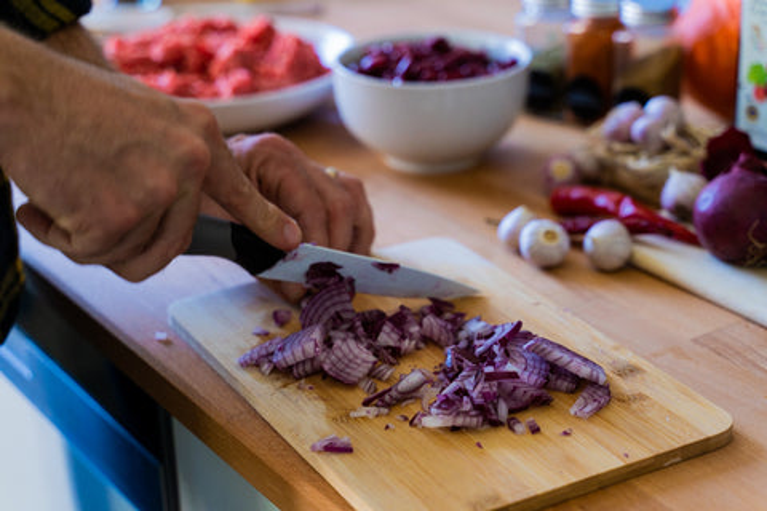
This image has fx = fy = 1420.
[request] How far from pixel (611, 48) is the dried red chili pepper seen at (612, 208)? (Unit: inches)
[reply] 8.0 inches
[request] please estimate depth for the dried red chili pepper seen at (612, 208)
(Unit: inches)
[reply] 37.9 inches
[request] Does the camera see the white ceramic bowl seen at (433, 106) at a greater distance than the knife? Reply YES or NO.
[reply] YES
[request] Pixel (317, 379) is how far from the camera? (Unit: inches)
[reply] 31.2 inches
